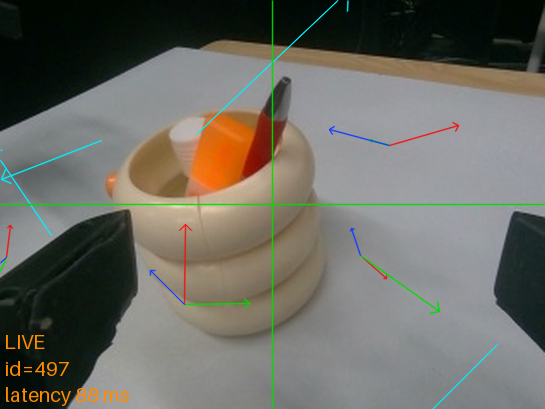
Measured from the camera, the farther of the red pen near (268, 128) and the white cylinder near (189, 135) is the white cylinder.
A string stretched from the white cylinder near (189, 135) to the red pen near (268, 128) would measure 6 centimeters.
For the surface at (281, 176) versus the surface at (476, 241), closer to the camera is the surface at (281, 176).
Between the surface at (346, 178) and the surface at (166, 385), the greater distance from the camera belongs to the surface at (346, 178).
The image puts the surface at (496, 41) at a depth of 186 centimeters.
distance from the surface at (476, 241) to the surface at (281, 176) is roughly 15 centimeters
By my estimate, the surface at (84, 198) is 35 centimeters from the camera.
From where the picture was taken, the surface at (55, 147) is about 44 centimeters away.
